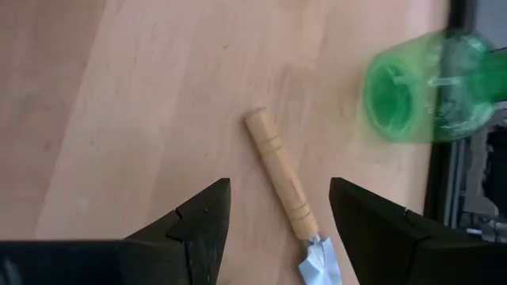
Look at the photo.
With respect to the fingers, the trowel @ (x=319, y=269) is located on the right.
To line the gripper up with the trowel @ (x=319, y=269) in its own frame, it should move 35 millimeters right and 90 millimeters down.
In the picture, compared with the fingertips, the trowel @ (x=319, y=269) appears lower.
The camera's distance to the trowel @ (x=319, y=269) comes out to 179 millimeters.
